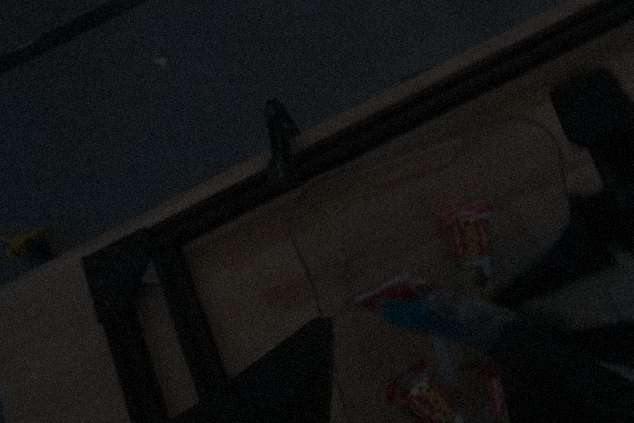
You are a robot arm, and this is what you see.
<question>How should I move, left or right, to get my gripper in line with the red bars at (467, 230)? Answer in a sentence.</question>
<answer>I'm going with right.</answer>
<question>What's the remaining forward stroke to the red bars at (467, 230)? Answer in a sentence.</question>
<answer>It's 27.8 cm.</answer>
